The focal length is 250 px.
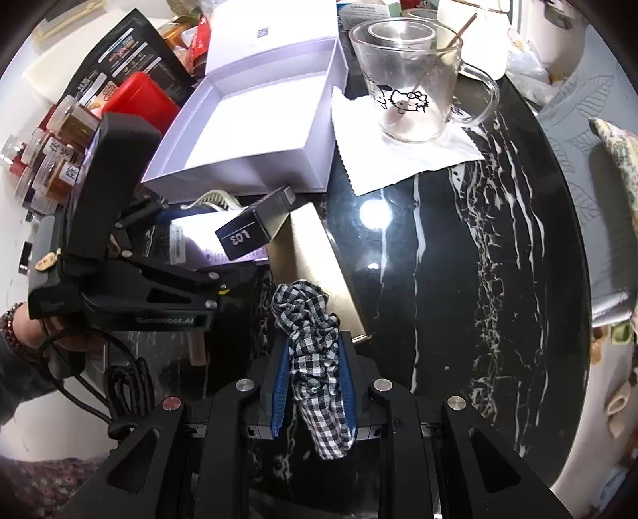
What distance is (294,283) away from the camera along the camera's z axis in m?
0.130

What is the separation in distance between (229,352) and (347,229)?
0.148 metres

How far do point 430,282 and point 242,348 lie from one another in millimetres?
162

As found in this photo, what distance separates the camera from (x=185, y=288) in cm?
14.1

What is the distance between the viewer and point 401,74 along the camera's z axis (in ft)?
0.389

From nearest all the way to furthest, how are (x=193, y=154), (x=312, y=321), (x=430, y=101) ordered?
(x=312, y=321), (x=430, y=101), (x=193, y=154)

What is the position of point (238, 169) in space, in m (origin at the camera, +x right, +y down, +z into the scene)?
(-0.067, -0.090, 0.196)

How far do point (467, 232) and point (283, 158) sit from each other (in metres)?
0.154

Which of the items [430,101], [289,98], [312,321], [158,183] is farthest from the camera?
[289,98]

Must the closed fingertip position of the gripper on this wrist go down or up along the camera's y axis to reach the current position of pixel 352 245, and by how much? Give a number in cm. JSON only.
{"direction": "up", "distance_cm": 5.7}

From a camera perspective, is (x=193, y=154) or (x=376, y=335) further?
(x=193, y=154)

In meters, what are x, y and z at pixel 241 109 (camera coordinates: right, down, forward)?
(-0.105, -0.234, 0.287)

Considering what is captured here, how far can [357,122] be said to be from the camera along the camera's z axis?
217mm

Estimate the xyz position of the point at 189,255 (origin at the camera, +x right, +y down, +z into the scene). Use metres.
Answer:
(-0.102, -0.014, 0.183)

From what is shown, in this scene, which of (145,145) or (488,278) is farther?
(488,278)

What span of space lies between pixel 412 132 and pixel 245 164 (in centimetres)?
14.8

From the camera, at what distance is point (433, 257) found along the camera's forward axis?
16.9 centimetres

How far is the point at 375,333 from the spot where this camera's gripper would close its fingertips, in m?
0.060

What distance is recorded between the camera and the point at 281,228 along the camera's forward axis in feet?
0.560

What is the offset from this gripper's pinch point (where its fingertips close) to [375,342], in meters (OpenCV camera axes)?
(0.043, 0.014, 0.039)

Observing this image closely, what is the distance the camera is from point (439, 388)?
14.4cm

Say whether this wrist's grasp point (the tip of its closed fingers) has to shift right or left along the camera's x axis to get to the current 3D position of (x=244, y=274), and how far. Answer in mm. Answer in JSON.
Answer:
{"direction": "left", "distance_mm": 57}

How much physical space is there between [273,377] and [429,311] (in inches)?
4.97

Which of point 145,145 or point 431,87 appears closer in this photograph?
point 145,145

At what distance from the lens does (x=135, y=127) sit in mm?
69

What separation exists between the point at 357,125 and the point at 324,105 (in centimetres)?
4.9

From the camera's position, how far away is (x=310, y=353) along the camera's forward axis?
0.349 ft
